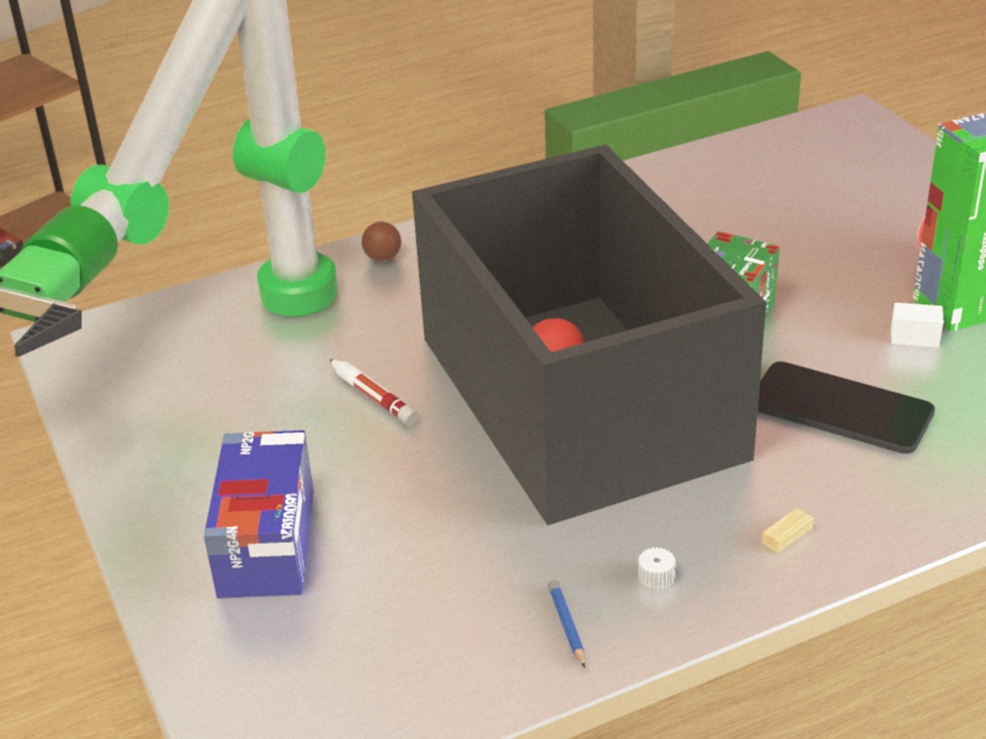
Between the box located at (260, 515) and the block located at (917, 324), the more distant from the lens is the block.
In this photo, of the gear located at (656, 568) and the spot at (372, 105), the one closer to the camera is the gear located at (656, 568).
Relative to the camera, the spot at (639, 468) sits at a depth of 1.30 metres.
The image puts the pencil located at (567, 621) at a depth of 1.19 metres.
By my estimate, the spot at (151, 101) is 1.39 metres from the camera.
